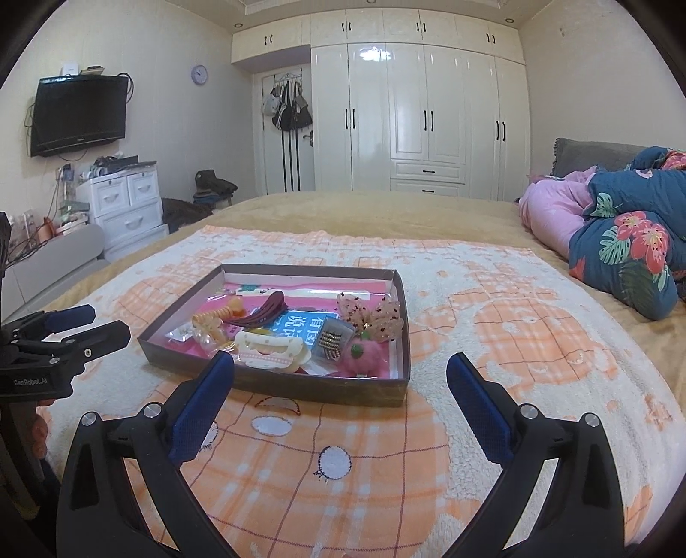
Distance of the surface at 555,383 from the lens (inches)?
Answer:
roughly 7.9 inches
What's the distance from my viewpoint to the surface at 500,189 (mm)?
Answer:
roughly 2281 millimetres
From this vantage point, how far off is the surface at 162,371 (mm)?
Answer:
roughly 241 millimetres
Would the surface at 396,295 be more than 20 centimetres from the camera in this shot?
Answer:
yes
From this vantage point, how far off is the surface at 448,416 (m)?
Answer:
roughly 0.195 metres
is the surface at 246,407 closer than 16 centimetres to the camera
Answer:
no
